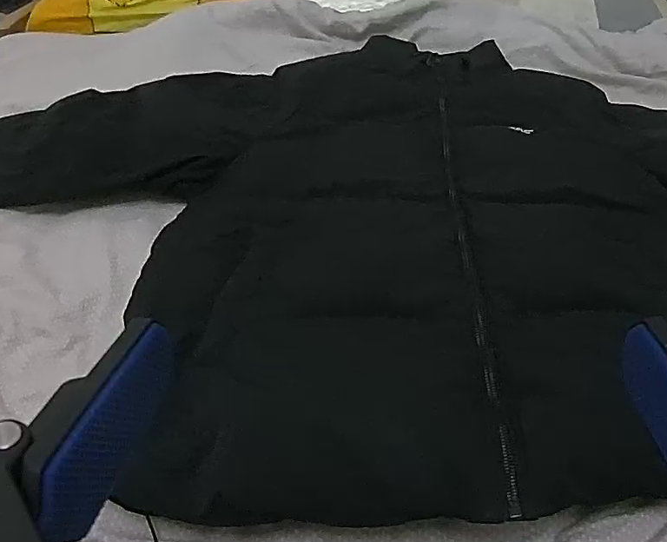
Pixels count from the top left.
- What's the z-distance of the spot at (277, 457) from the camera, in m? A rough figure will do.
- 0.32 metres.
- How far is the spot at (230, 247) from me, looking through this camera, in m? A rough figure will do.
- 0.48 metres.
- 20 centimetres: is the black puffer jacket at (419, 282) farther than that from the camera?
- Yes.
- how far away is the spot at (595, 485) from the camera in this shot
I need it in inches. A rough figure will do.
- 12 inches.
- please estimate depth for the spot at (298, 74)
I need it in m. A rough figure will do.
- 0.68 metres.
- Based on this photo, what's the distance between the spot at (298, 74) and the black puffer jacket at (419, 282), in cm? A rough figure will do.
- 39 centimetres.
